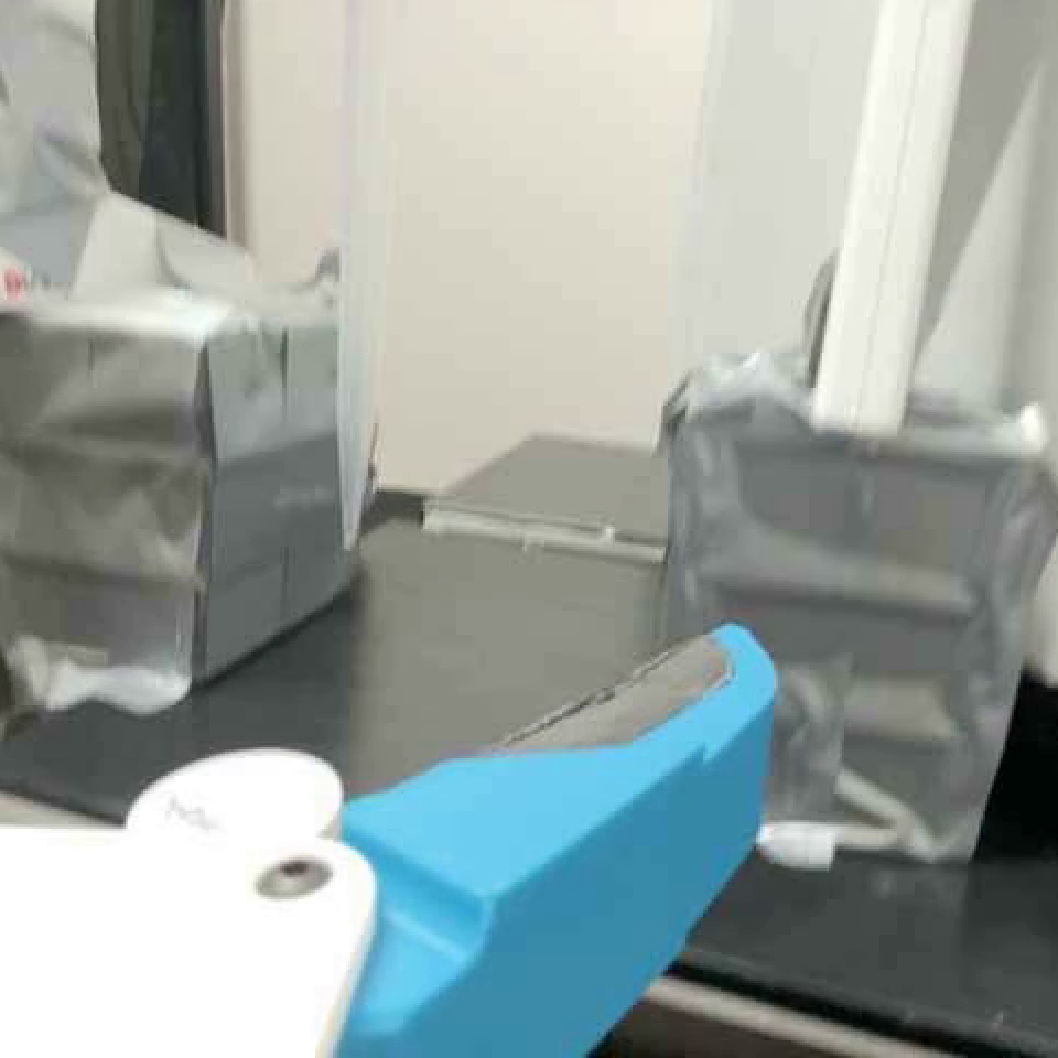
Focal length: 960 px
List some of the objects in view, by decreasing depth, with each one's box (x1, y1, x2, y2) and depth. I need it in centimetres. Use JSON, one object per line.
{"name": "white plastic strip", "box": [339, 0, 406, 540], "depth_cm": 24.7}
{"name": "white plastic strip", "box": [813, 0, 974, 434], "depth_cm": 21.0}

